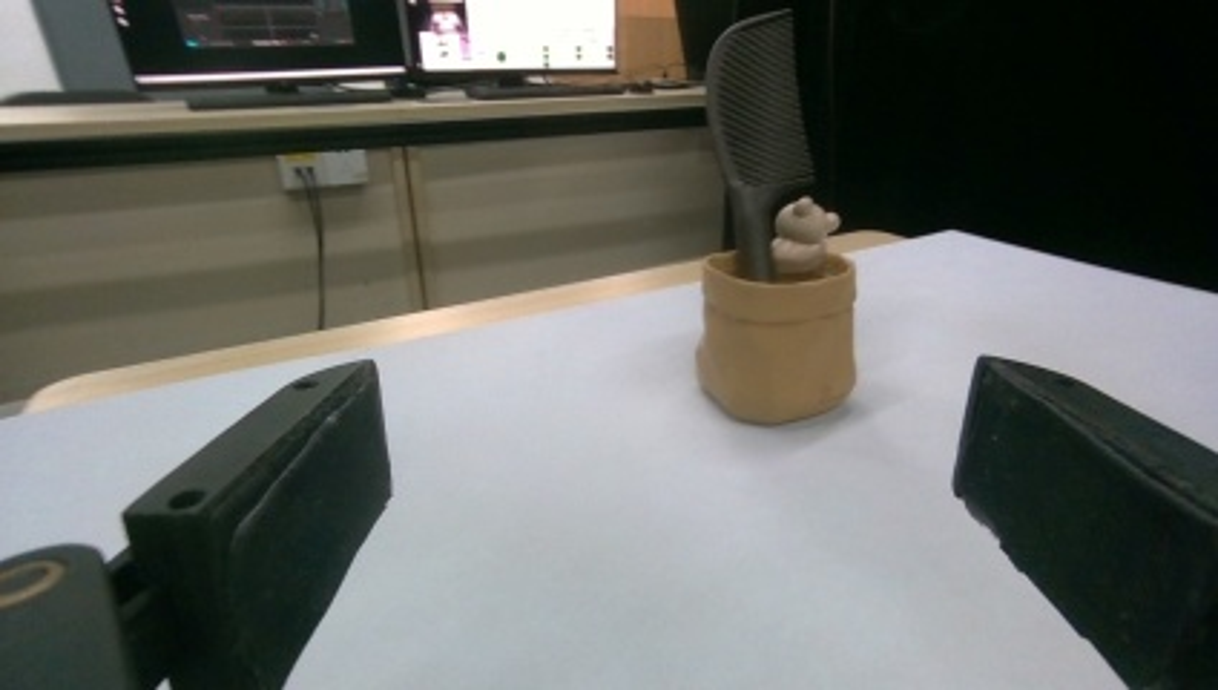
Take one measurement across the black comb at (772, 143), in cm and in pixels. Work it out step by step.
Physical span ≈ 5.0 cm
Opposite edges: (718, 151), (806, 139)
Span in the image = √((806 − 718)² + (151 − 139)²) = 89 px
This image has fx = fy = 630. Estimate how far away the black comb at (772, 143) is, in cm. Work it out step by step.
Distance from the camera = focal length × physical span / span in the image = 630 × 5.0 / 89 = 35.4 cm
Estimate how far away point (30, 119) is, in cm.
108.9
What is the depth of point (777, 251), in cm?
33.3
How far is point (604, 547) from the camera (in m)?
0.24
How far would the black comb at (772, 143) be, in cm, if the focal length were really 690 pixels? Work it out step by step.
Distance from the camera = focal length × physical span / span in the image = 690 × 5.0 / 89 = 38.8 cm
